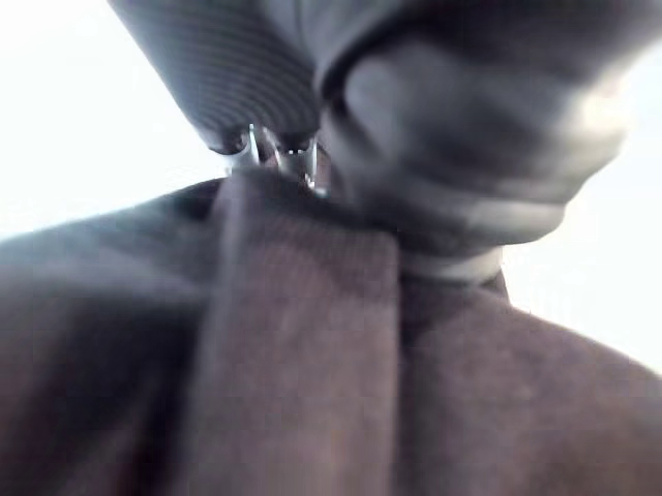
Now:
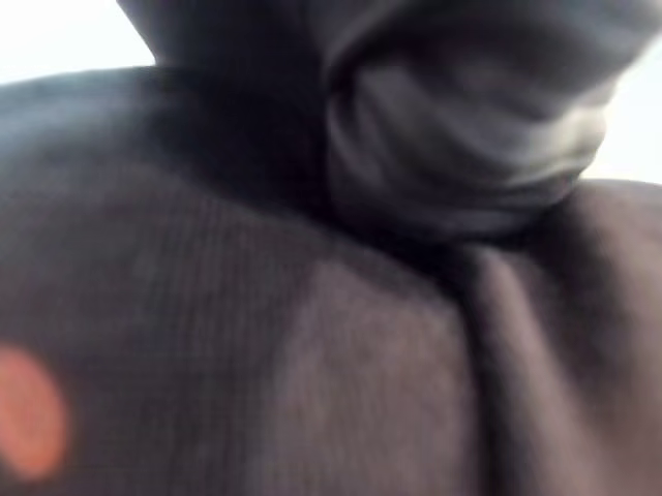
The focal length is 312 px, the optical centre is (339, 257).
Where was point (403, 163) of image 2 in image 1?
on the gripper
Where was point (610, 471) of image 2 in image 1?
out of view
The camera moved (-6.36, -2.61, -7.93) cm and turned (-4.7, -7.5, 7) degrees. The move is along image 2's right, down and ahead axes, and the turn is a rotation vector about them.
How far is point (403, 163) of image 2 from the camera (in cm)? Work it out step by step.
Match in image 1: it moves with the camera, so can't triangulate
Depth ≈ 5.5 cm
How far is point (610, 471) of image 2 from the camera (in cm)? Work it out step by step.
Match in image 1: out of view, so can't triangulate
Depth ≈ 4.7 cm
